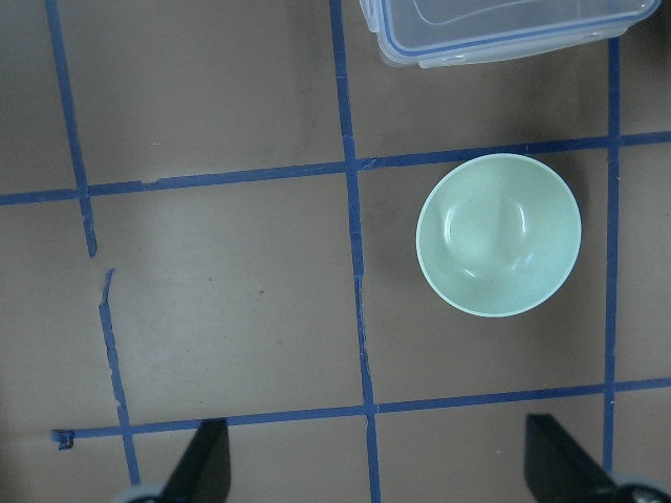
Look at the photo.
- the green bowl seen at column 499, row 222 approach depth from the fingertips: 29.5 centimeters
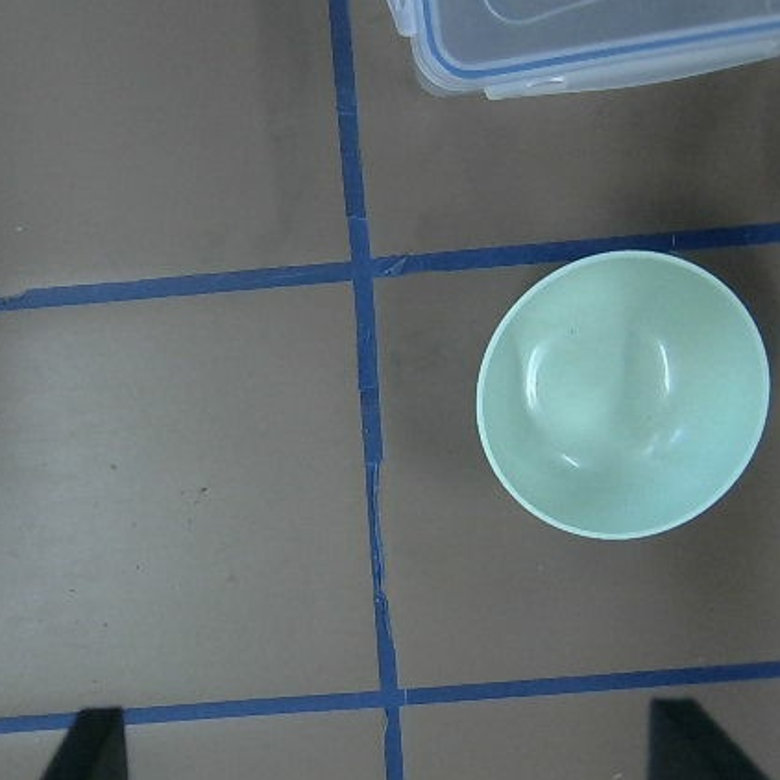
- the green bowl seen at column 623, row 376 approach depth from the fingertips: 29.3 centimeters
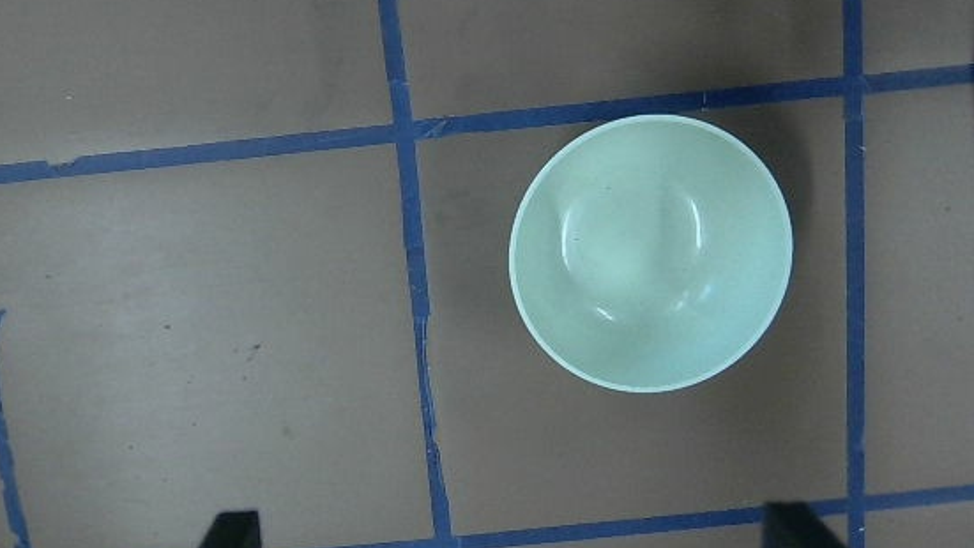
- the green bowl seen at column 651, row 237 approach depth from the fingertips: 28.6 centimeters
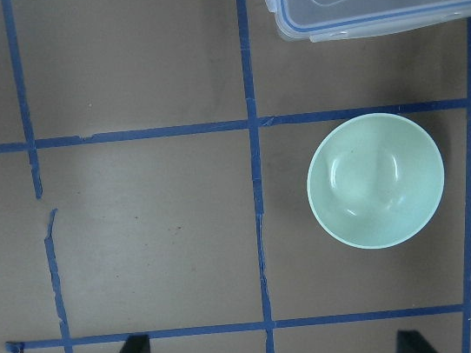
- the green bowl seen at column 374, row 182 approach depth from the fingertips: 29.6 centimeters
